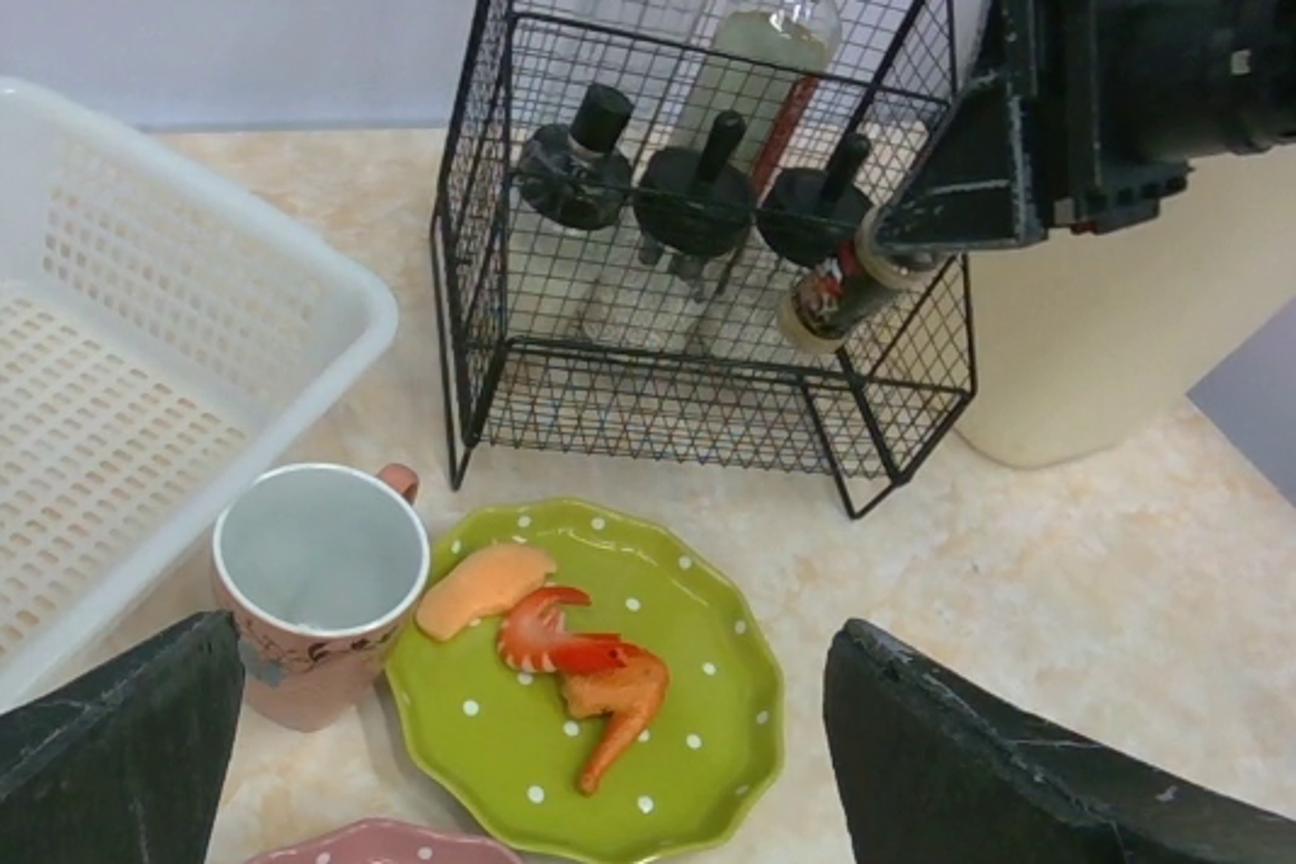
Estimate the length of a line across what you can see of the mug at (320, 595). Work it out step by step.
True size ≈ 11.1 cm
Edge pixels: (320, 464), (320, 726)
Apparent size = 726 − 464 = 262 px
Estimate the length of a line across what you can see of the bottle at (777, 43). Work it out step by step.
True size ≈ 5.7 cm
Edge pixels: (726, 17), (823, 67)
Apparent size = √((823 − 726)² + (67 − 17)²) = 109 px
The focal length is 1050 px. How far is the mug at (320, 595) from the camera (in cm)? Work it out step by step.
Depth = focal length × true size ÷ apparent size = 1050 × 11.1 ÷ 262 = 44.5 cm
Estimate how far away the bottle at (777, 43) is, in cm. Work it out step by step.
Depth = focal length × true size ÷ apparent size = 1050 × 5.7 ÷ 109 = 54.9 cm
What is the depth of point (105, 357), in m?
0.559
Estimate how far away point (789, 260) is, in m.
0.563
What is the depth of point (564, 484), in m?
0.588
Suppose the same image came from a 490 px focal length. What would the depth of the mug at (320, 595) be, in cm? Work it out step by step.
Depth = focal length × true size ÷ apparent size = 490 × 11.1 ÷ 262 = 20.8 cm
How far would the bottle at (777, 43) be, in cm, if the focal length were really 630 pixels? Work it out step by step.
Depth = focal length × true size ÷ apparent size = 630 × 5.7 ÷ 109 = 32.9 cm
